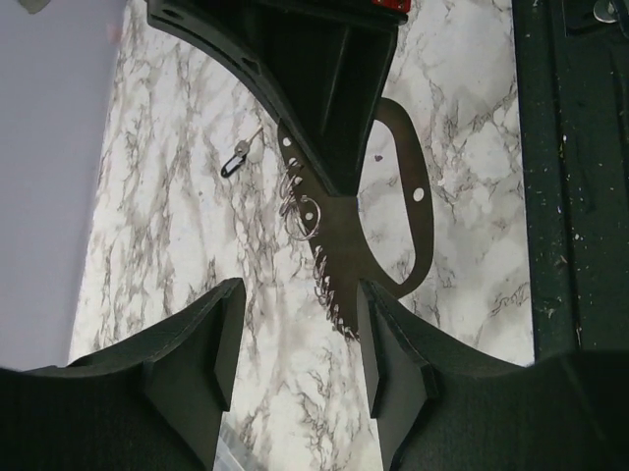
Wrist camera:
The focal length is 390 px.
**Question:** Depth-wise, how much farther is pixel (571, 256) than pixel (352, 108)? Roughly is fine.
**Answer:** roughly 13 cm

**Question:** Depth-wise, how much farther is pixel (105, 74) than pixel (38, 124)? Roughly is fine.
**Answer:** roughly 11 cm

**Question:** Check whether the distance from the camera to pixel (85, 222) is below 100 cm. (Y/N)
**Answer:** Y

**Question:** What's the depth of pixel (177, 98) in this frame? Roughly is fine.
**Answer:** roughly 64 cm

**Question:** What's the distance to pixel (70, 175) from the camera position? Roughly is fine.
**Answer:** roughly 70 cm

**Question:** How far does pixel (85, 222) sit from pixel (105, 74)? Roughly is fine.
**Answer:** roughly 31 cm

